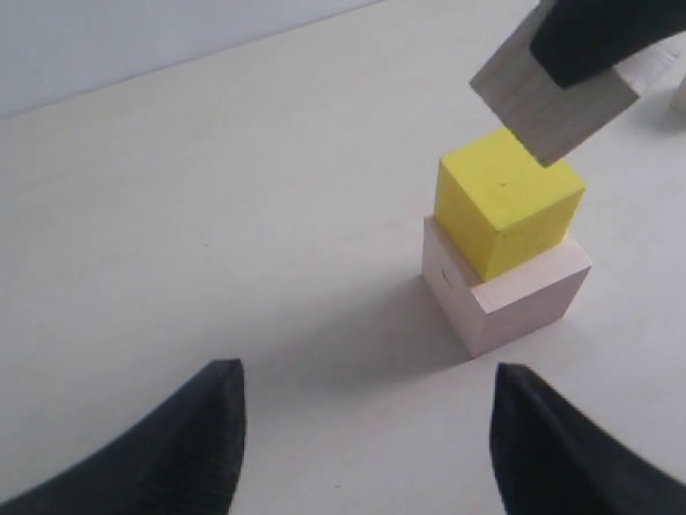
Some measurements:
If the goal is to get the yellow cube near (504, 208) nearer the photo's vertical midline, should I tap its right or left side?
right

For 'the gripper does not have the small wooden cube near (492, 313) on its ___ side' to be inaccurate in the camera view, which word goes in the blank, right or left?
right

